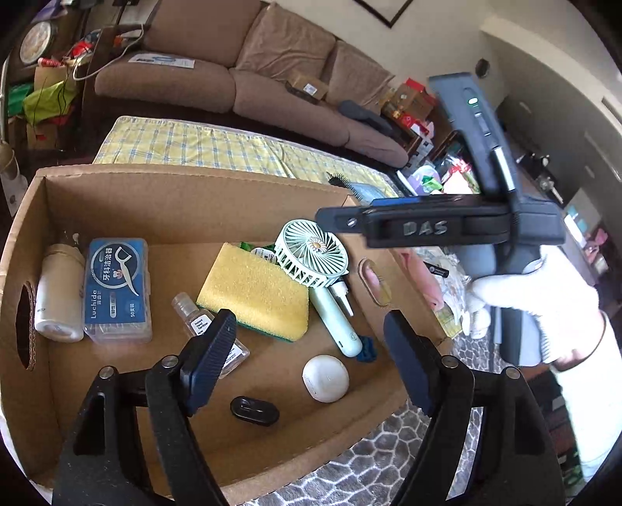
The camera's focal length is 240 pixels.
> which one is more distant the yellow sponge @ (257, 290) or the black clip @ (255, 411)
yellow sponge
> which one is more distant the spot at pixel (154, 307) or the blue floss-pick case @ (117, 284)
spot at pixel (154, 307)
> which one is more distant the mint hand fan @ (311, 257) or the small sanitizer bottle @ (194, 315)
mint hand fan
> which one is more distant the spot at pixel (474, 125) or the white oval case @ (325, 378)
white oval case @ (325, 378)
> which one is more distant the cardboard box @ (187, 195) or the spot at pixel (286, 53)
spot at pixel (286, 53)
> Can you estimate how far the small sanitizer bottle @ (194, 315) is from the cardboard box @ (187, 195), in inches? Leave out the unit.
4.2
